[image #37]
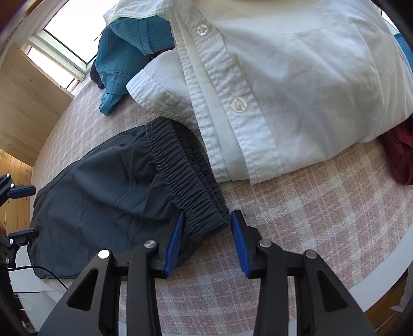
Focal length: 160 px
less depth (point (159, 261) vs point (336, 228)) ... point (159, 261)
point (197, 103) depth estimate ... 106 millimetres
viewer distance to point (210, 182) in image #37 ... 117 millimetres
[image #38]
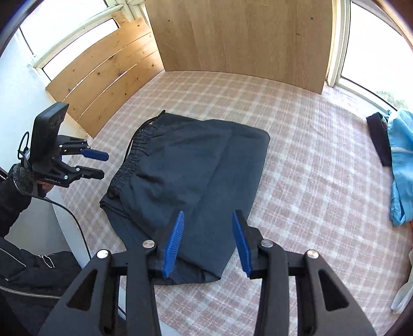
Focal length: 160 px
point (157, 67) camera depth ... 613 millimetres
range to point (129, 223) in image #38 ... 260 millimetres
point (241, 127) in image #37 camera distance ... 100 millimetres
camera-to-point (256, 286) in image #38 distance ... 190 millimetres
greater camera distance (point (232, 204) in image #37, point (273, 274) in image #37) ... point (232, 204) in image #37
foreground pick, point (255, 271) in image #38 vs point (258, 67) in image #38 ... point (255, 271) in image #38
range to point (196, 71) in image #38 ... 508 millimetres
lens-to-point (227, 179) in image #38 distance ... 254 millimetres
